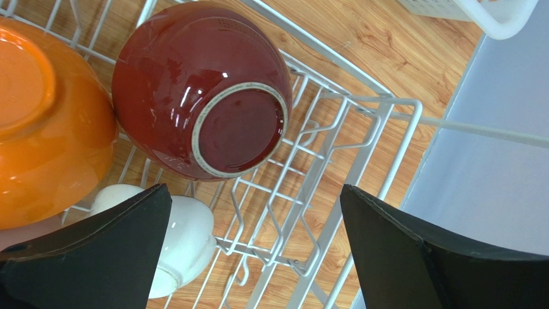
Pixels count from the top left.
- Which half of a non-mirrored copy of this photo contains the part of the dish rack at (371, 110), left or right?
= right
- Which way, right or left, should you tell someone standing in front of the camera and facing it to turn so the dish rack at (371, 110) is straight ahead?
= left
